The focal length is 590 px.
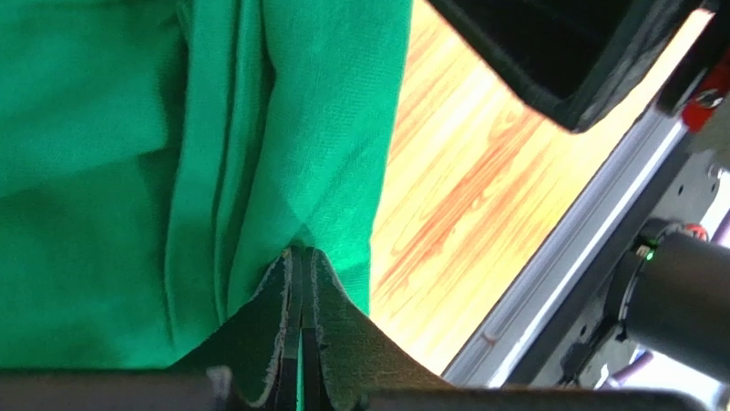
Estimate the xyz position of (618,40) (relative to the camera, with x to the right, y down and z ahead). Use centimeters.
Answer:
(2.8, -1.9, 6.9)

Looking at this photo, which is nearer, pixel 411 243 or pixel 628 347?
pixel 411 243

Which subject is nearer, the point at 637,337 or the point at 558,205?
the point at 558,205

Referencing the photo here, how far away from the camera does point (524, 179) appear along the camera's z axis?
0.787ft

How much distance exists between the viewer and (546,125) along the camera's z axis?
238mm

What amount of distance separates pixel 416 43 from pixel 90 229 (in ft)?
0.34

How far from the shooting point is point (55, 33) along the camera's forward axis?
98 millimetres

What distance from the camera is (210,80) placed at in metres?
0.12

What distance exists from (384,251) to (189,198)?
3.33 inches

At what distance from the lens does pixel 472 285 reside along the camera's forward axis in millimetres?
238

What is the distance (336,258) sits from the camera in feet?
0.51

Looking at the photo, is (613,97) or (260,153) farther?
(260,153)

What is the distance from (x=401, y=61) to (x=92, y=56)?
0.226ft

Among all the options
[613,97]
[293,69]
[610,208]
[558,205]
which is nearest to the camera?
[613,97]

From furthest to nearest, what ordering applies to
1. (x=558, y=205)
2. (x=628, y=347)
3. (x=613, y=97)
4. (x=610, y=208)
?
(x=628, y=347) > (x=610, y=208) > (x=558, y=205) > (x=613, y=97)

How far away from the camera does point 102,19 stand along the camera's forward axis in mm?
103

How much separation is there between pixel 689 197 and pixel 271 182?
1.003 ft

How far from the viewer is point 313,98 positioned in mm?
124

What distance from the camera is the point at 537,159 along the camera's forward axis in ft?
0.79

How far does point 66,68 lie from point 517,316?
9.63 inches

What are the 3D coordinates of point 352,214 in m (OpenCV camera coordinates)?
(-0.004, 0.002, 0.151)

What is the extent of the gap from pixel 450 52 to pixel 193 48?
9.4 centimetres

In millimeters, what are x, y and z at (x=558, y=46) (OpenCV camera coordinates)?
(26, -21, 81)
